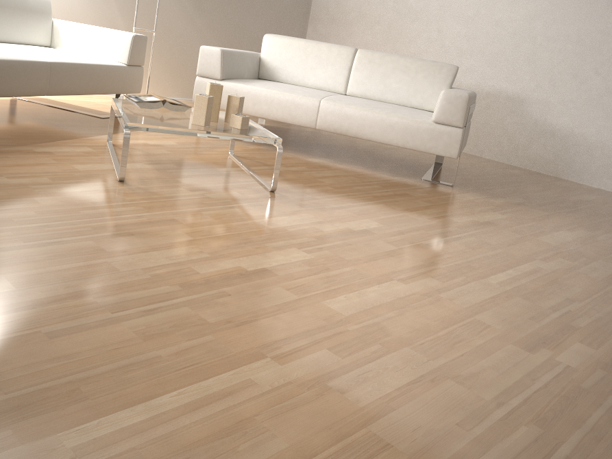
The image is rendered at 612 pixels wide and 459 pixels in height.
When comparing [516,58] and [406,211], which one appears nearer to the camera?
[406,211]

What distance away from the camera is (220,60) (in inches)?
150

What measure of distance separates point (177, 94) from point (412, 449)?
4900mm

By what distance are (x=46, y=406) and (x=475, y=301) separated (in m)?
1.27

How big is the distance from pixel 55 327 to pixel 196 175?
1567 millimetres

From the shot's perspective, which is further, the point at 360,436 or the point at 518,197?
the point at 518,197

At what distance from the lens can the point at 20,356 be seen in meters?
1.21

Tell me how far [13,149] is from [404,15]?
4.06m

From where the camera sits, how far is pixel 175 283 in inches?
64.9

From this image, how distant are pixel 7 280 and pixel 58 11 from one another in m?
3.70

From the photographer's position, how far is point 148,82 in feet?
15.2

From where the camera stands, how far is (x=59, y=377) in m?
1.17

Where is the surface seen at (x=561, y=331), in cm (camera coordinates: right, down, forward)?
(74, 29, 179)

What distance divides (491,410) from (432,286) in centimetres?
67

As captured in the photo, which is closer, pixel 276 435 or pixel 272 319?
pixel 276 435

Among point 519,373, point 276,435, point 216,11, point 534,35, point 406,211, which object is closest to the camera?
point 276,435

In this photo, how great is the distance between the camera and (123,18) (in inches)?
193

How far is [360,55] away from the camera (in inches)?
164

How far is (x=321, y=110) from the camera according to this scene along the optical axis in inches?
145

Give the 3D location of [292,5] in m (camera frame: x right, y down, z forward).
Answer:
(-0.15, -2.39, 6.19)

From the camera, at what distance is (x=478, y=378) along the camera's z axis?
1440 mm

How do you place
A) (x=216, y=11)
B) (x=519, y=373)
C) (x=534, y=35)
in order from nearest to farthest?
(x=519, y=373) < (x=534, y=35) < (x=216, y=11)

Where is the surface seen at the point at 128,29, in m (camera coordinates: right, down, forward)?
(-1.52, -1.70, 4.96)
